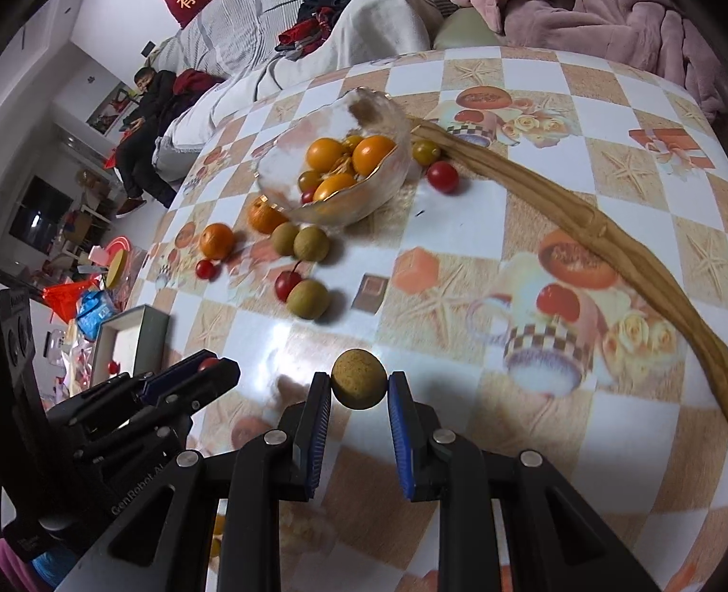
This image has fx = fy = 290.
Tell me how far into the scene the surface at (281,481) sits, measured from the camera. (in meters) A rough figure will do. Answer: about 0.06 m
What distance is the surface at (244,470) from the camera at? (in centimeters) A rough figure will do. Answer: about 6 cm
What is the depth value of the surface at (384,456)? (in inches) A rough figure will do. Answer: about 6 in
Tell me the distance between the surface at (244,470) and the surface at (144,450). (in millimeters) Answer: about 66 mm
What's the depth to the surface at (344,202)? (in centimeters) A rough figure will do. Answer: about 17 cm
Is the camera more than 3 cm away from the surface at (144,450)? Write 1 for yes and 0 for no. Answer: 1
